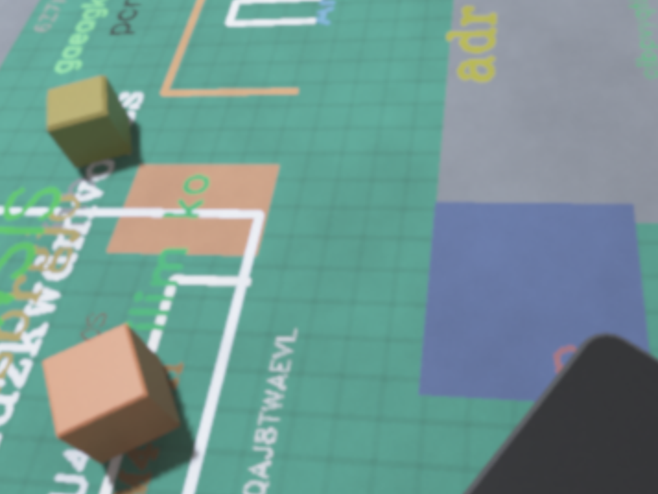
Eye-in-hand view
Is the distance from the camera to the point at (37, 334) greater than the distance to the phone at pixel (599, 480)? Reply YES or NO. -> YES.
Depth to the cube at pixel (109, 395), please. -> 21.6 centimeters.
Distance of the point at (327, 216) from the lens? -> 27.9 centimeters.
